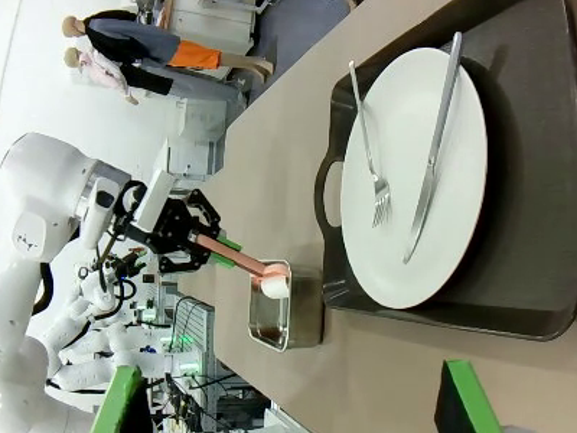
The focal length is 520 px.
which farther point (71,90) or point (541,172) ... point (71,90)
far object point (172,52) vs point (315,427) ... point (172,52)
point (443,191) vs point (319,95) farther ... point (319,95)
point (22,16) depth estimate ... 508.5 centimetres
straight-line distance point (22,16) to point (71,90) ... 109.0 centimetres
